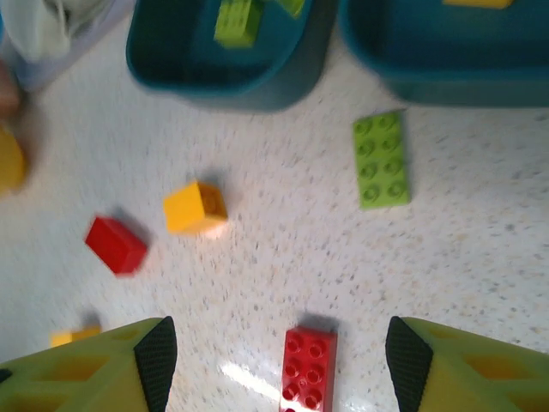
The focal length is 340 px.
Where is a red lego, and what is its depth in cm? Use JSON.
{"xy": [310, 349], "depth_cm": 21.9}
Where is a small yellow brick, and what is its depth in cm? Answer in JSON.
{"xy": [195, 209], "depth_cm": 26.5}
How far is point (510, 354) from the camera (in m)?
0.07
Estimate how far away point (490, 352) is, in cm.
6.9
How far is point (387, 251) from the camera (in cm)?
22.7
